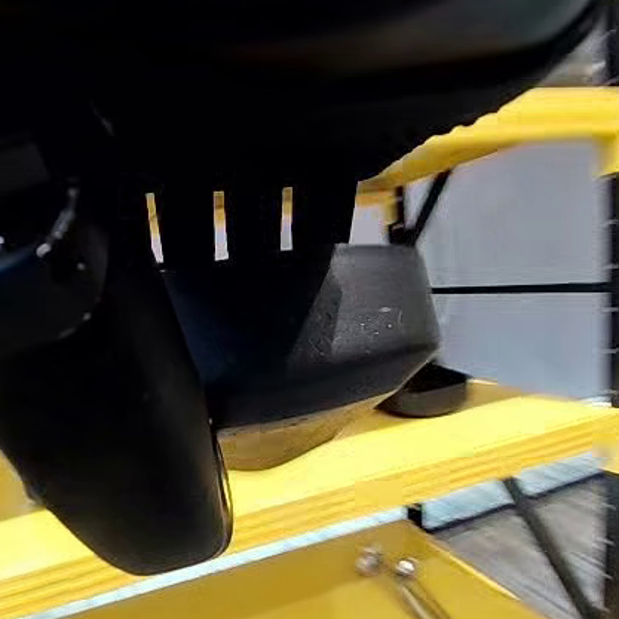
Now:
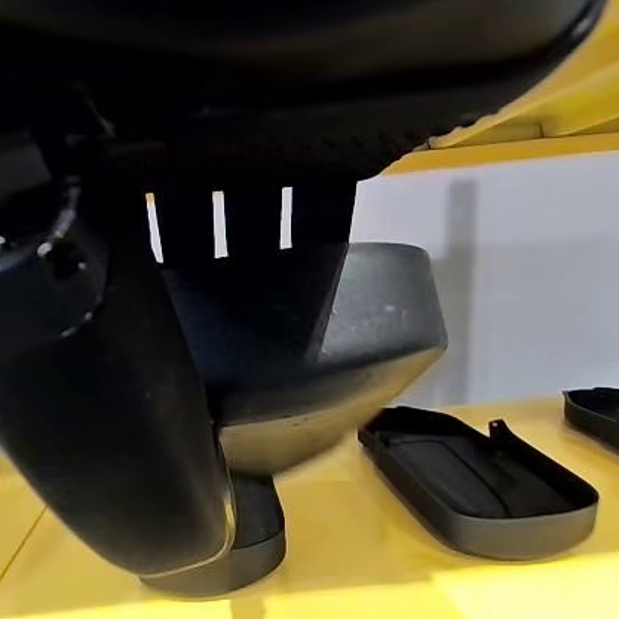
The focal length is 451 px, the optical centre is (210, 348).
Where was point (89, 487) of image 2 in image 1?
on the gripper
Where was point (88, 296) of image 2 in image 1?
on the gripper
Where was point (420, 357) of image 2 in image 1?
on the gripper
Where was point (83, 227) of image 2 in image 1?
on the gripper
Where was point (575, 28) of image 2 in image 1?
on the gripper
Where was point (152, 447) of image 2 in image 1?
on the gripper
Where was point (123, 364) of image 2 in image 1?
on the gripper
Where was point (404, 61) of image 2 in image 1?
on the gripper
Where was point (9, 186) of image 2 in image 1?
on the gripper
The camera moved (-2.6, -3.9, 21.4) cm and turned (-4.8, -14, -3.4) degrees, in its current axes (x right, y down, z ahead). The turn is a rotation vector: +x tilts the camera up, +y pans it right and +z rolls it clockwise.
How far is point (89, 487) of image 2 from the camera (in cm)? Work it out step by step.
Same point in image 1: it moves with the camera, so can't triangulate
Depth ≈ 7.0 cm
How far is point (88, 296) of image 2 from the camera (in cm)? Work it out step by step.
Same point in image 1: it moves with the camera, so can't triangulate
Depth ≈ 5.9 cm
